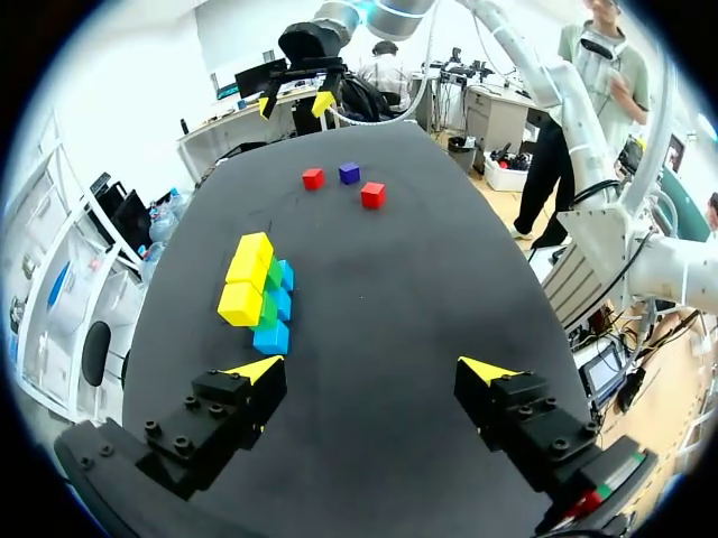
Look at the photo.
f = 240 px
From the lens, point 393,181 is about 0.428 meters away.
The z-distance from the camera to point 232,312 is 0.182 meters.
In this image, the depth of point 515,155 is roughly 1.540 meters.
The direct distance between point 432,410 and point 204,152 works out to 3.667 meters.
A string stretched from point 232,312 to point 515,155 would measure 2.184 meters.
Seen from the camera, point 432,410 lies at a depth of 0.194 meters.
From the lens, point 321,164 is about 0.502 meters away.
